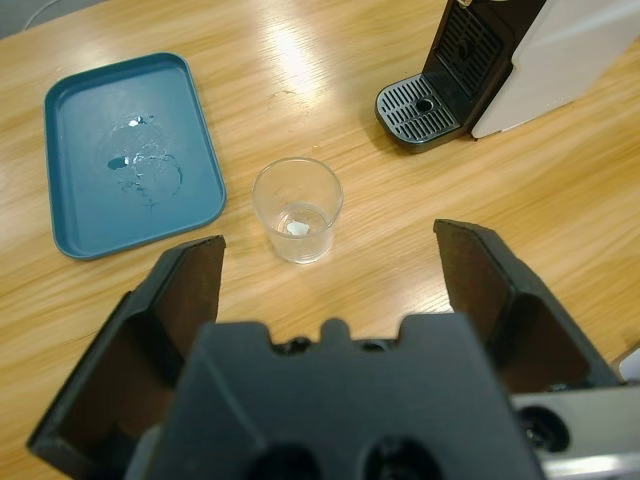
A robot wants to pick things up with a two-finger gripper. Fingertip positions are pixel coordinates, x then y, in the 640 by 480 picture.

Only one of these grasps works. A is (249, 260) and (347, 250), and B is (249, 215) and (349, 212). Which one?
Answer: B

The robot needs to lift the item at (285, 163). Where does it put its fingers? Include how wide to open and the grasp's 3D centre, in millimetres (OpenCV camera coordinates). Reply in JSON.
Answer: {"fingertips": [[247, 208], [349, 200]], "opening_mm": 90, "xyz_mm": [-24, -48, 262]}

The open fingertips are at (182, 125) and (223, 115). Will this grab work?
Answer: Yes

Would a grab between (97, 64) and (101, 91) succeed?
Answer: Yes

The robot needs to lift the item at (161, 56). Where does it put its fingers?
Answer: [[42, 173], [68, 165]]

